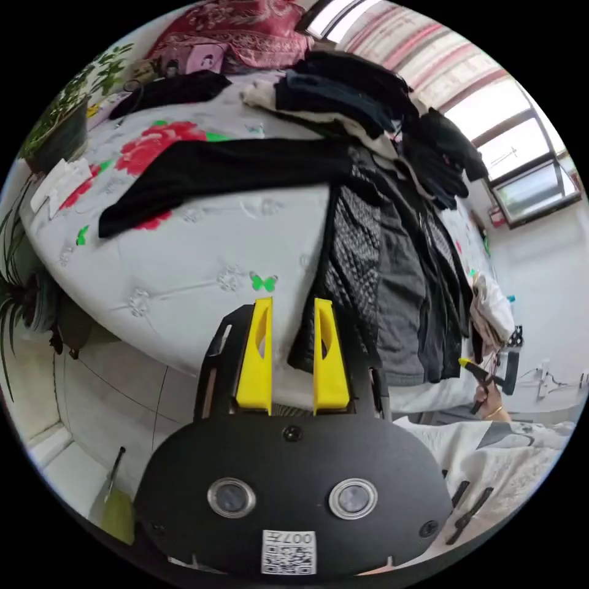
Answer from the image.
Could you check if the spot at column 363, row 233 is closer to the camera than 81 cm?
Yes.
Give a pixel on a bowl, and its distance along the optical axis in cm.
I can't see the bowl here.
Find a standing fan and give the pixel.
There isn't a standing fan in this view.
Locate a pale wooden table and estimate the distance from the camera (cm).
I don't see the pale wooden table anywhere in the frame.
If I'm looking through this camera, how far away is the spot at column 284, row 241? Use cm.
34.3 cm.
